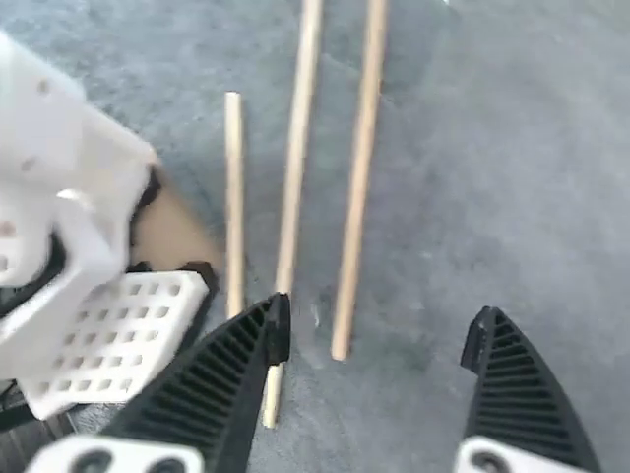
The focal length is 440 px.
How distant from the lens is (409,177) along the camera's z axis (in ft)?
0.605

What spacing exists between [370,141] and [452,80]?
4.2 centimetres

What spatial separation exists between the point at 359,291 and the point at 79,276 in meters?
0.103

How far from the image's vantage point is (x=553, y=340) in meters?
0.174

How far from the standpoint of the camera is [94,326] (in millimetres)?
181

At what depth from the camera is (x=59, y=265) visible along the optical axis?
0.485ft

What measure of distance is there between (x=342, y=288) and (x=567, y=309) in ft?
0.290

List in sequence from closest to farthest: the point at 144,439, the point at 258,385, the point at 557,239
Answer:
the point at 144,439 < the point at 258,385 < the point at 557,239

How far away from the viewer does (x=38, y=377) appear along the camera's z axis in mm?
174

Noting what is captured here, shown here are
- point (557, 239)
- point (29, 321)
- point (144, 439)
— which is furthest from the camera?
point (557, 239)

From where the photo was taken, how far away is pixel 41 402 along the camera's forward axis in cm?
17.3

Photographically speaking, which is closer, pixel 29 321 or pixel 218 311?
pixel 29 321

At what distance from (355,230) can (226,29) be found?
0.348 feet

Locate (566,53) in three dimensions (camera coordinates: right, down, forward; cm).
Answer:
(9.9, -7.5, 18.2)

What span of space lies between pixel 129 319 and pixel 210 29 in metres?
0.130

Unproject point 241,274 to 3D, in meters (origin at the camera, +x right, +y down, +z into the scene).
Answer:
(-0.035, 0.016, 0.189)

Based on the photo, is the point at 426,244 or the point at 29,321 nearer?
the point at 29,321

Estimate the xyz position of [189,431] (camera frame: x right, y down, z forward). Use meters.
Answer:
(-0.025, 0.035, 0.081)

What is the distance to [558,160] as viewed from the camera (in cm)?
17.9

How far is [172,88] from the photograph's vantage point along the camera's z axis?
0.199m

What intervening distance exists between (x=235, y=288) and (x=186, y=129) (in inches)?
2.91

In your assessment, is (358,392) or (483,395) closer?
(483,395)

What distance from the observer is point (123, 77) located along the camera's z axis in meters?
0.202
